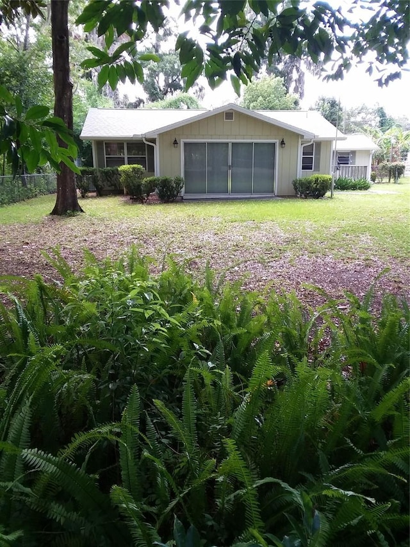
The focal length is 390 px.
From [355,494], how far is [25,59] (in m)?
15.8

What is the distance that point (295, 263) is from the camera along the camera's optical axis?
548 centimetres

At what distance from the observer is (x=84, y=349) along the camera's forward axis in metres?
1.96

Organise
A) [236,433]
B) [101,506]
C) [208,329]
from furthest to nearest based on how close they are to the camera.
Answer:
[208,329] > [236,433] > [101,506]

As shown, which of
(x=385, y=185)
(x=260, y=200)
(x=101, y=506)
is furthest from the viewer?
(x=385, y=185)

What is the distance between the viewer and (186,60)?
208 centimetres

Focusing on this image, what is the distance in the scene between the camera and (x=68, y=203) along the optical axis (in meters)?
9.59

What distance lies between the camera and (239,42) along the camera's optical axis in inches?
87.0

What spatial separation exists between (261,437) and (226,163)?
13.1 meters

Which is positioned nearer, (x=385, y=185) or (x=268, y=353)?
(x=268, y=353)

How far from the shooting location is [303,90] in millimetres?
30109

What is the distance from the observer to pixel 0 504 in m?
1.09

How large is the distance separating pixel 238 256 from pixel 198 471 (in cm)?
479

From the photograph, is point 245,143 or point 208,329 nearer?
point 208,329

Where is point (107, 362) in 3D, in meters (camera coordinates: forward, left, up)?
(1.78, 0.44, -0.40)

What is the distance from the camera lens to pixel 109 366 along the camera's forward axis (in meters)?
1.73

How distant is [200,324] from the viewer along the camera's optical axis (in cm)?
204

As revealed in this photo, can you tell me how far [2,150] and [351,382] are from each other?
5.94 feet

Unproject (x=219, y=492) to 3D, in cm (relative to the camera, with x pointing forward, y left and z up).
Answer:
(118, -4, -66)

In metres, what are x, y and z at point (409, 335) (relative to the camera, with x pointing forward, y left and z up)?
(2.05, -1.07, -0.32)

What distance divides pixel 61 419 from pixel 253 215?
834 cm

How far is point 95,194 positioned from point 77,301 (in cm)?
1360

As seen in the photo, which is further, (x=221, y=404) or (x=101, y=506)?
(x=221, y=404)
